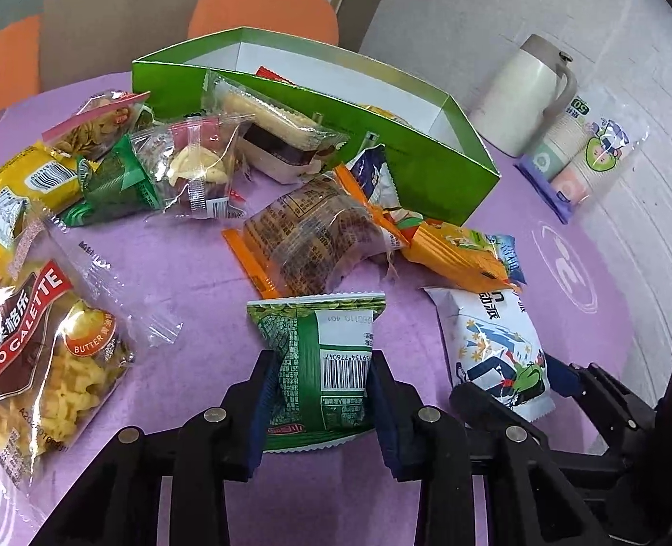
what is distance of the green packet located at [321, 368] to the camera 10 centimetres
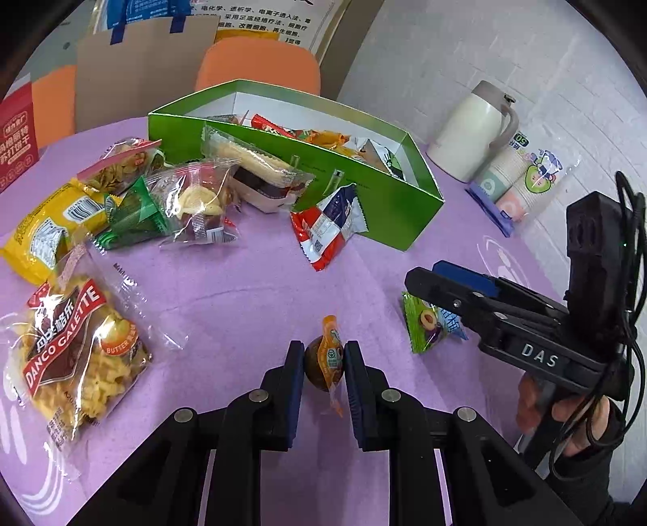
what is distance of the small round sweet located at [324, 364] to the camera 11 centimetres
